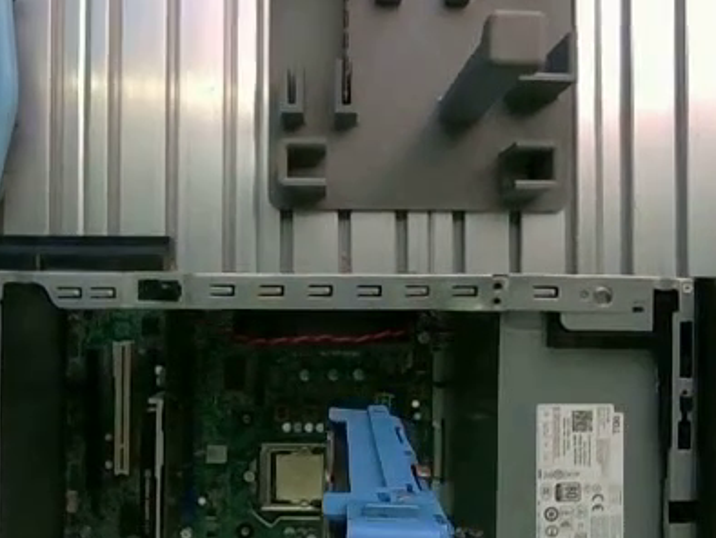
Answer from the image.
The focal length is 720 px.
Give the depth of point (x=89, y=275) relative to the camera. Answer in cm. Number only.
31.7
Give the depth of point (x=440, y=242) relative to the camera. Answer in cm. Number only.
50.1
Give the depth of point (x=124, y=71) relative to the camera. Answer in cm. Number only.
49.3
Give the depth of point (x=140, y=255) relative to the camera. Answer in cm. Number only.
34.3
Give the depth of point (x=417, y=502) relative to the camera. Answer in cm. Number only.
16.0
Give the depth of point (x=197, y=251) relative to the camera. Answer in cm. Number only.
49.0
